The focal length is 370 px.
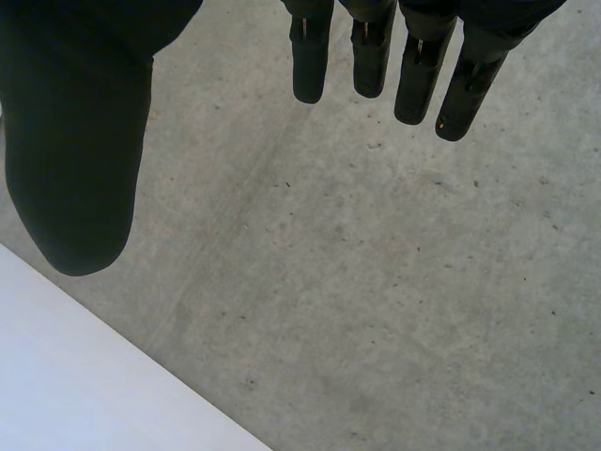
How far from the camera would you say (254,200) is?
712 millimetres

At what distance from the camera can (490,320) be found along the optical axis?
2.035 feet

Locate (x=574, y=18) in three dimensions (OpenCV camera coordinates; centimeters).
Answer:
(48.3, -35.6, 64.0)

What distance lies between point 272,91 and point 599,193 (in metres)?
0.599

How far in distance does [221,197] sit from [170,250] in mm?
146

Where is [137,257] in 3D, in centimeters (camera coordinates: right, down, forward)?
(-32.1, 7.2, 74.3)

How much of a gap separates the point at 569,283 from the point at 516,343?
0.433 ft

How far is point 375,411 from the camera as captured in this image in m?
0.640

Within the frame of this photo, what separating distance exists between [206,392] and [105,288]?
291 millimetres

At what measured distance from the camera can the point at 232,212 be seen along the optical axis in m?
0.717

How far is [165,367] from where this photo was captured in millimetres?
711

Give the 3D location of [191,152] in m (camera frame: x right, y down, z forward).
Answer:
(-0.213, -0.140, 0.743)

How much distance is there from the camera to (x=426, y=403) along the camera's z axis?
626 millimetres

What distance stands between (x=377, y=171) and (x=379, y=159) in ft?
0.075

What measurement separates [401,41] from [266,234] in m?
0.440

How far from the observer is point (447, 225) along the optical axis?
2.122ft

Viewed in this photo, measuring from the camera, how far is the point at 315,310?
673 millimetres

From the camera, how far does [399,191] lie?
0.667 meters
